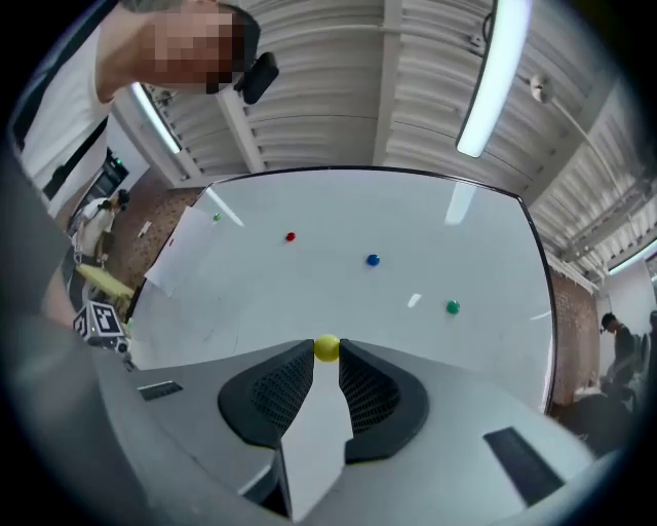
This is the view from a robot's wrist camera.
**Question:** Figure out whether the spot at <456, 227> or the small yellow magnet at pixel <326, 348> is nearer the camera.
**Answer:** the small yellow magnet at pixel <326, 348>

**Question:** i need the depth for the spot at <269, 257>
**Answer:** 29.7 centimeters

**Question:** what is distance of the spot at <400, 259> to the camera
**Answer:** 24.1 centimeters

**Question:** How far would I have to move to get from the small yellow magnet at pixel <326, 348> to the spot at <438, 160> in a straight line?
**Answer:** 190.3 centimeters

